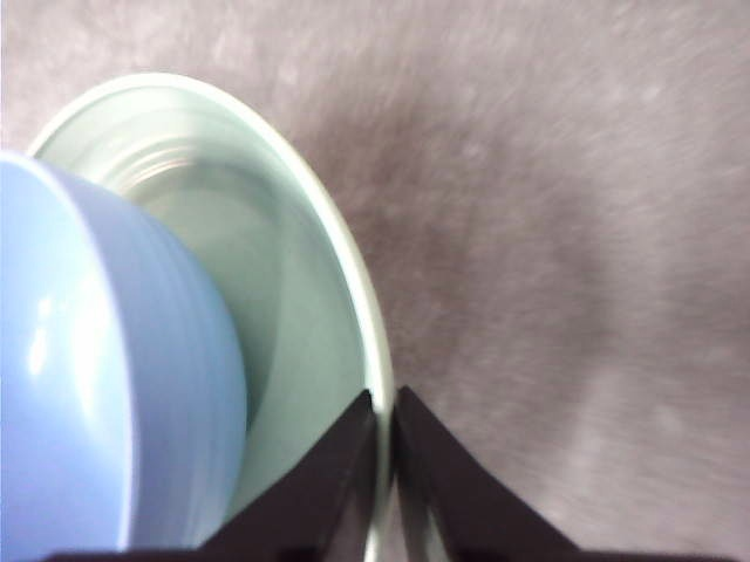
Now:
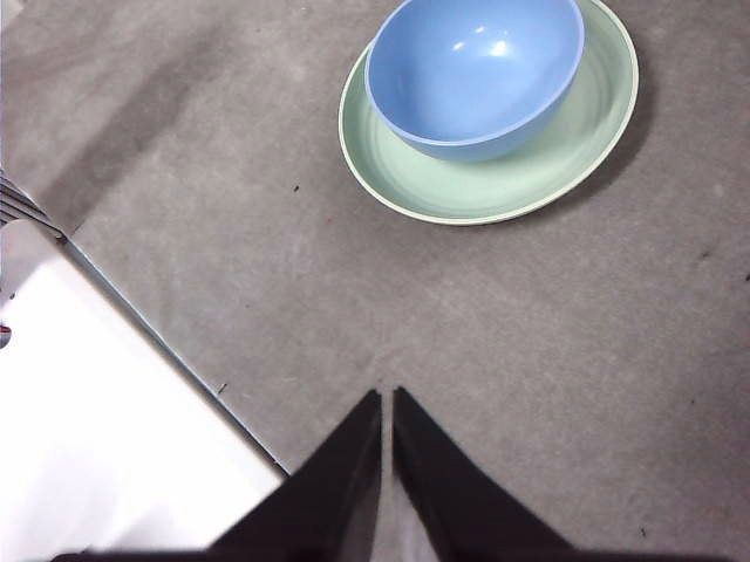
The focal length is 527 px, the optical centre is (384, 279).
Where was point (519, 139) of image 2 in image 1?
hidden
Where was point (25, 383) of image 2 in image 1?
out of view
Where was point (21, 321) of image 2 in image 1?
out of view
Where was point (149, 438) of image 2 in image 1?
out of view
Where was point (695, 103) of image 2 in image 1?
[563, 262]
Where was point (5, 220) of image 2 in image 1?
out of view
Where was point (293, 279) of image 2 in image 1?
out of view
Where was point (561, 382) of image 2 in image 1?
out of view
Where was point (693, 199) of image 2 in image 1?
[626, 450]
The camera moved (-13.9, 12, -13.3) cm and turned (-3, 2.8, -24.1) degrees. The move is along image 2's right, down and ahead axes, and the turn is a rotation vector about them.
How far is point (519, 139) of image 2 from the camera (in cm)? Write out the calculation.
Match in image 1: hidden, so can't triangulate
Depth by eye ≈ 30.8 cm
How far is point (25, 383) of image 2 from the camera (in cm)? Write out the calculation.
Match in image 1: out of view, so can't triangulate
Depth by eye ≈ 41.6 cm
